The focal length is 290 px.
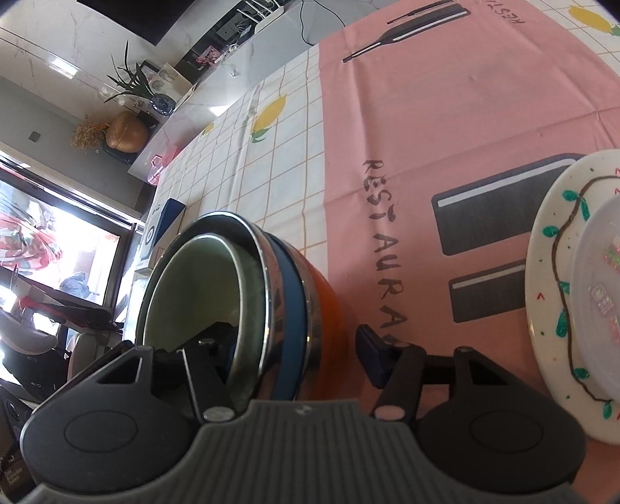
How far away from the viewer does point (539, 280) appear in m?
0.097

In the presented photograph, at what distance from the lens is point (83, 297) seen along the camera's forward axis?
2.112 metres

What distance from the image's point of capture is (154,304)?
0.489 ft

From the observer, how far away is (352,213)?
8.04 inches

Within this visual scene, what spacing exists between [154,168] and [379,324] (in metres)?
1.938

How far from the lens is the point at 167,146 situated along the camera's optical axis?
1.712 m

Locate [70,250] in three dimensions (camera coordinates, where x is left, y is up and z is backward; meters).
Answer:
(2.131, 0.102, -1.997)

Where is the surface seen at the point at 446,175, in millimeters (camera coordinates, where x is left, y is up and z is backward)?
(-90, 55, -165)

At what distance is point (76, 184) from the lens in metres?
1.686

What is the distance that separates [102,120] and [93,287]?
149.4 cm

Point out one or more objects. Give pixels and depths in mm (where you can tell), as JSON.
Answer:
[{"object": "pink runner", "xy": [426, 116], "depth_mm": 188}, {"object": "small white dish", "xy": [597, 279]}, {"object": "green bowl", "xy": [194, 287], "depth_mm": 154}, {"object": "painted plate", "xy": [550, 271], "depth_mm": 95}]

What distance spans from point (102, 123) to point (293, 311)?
2434 millimetres

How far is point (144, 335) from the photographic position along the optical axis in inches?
5.66

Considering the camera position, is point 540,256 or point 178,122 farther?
point 178,122

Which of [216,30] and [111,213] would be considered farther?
[111,213]

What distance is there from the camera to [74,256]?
2.037 metres

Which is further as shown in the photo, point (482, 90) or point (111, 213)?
point (111, 213)

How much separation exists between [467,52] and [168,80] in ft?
6.081
